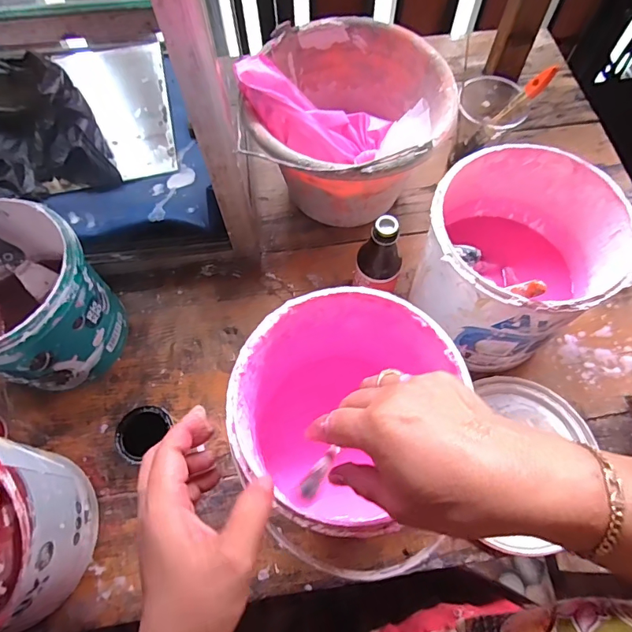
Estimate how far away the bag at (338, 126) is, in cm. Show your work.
Edge pixels: (234, 72), (431, 130)
True size ≈ 23.5 cm
Apparent size = √((431 − 234)² + (130 − 72)²) = 205 px
Focal length ≈ 450 px
Depth = focal length × true size / apparent size = 450 × 23.5 / 205 = 51.6 cm
